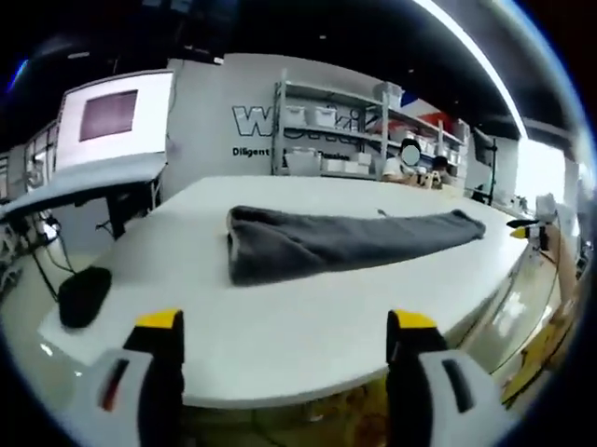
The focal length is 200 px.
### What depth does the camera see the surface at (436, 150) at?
I'd estimate 285.4 centimeters.

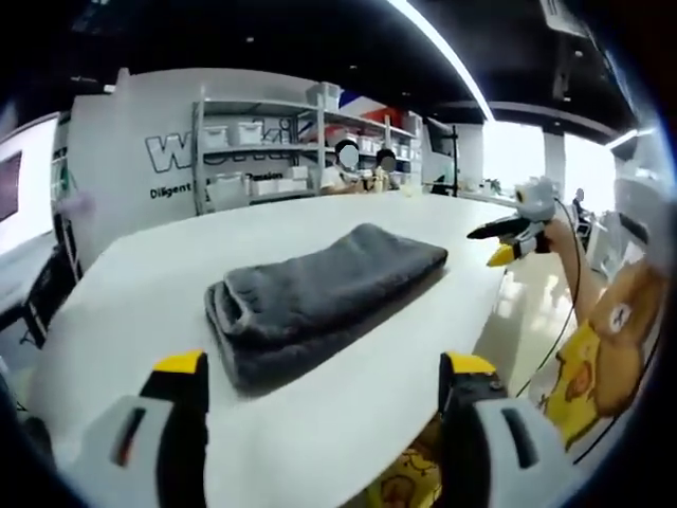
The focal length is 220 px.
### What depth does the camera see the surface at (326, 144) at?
I'd estimate 318.9 centimeters.

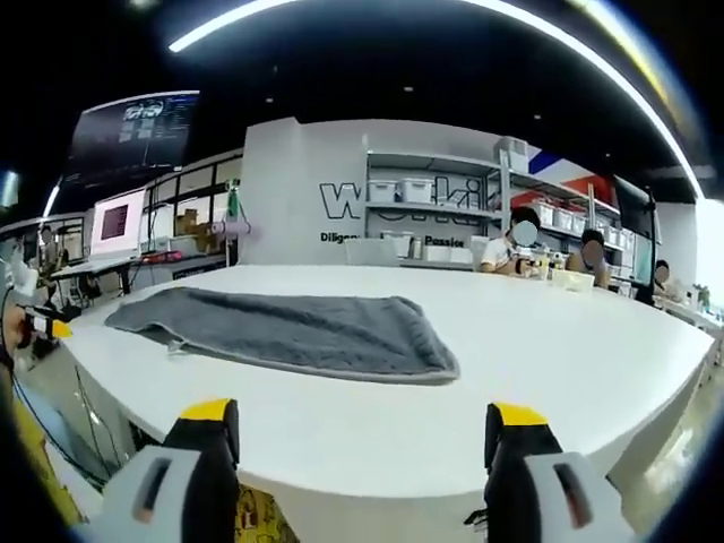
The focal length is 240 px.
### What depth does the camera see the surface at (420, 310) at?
I'd estimate 46.0 centimeters.

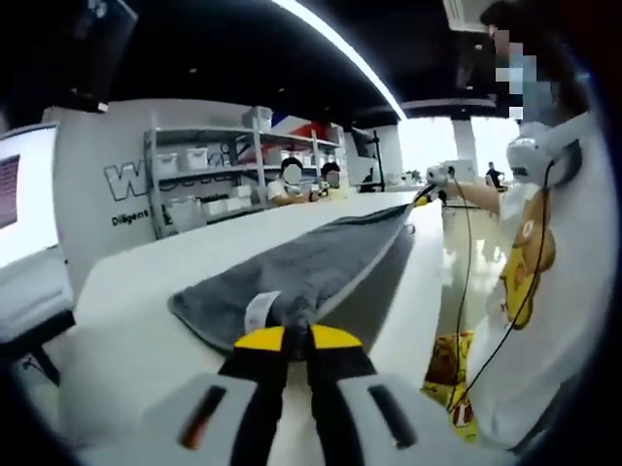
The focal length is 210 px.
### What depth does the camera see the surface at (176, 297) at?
I'd estimate 27.4 centimeters.

